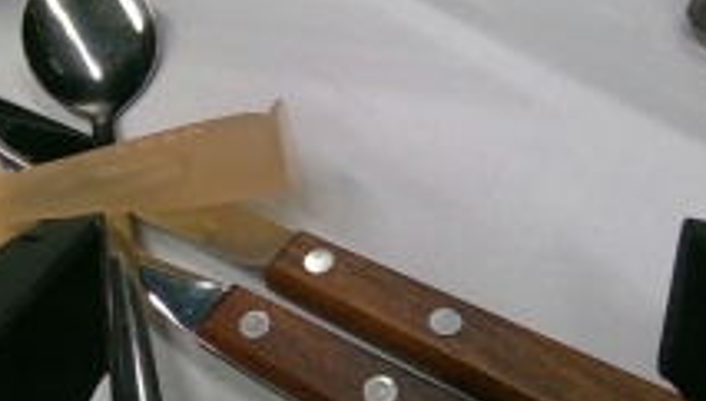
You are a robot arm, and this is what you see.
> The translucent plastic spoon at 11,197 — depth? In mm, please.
147 millimetres.
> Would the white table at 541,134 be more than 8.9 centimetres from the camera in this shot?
Yep.
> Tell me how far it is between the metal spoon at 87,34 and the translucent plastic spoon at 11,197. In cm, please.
6.4 centimetres.
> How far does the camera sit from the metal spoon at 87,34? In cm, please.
19.3 centimetres.
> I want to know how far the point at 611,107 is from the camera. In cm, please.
17.7 centimetres.
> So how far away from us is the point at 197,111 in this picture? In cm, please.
18.4 centimetres.
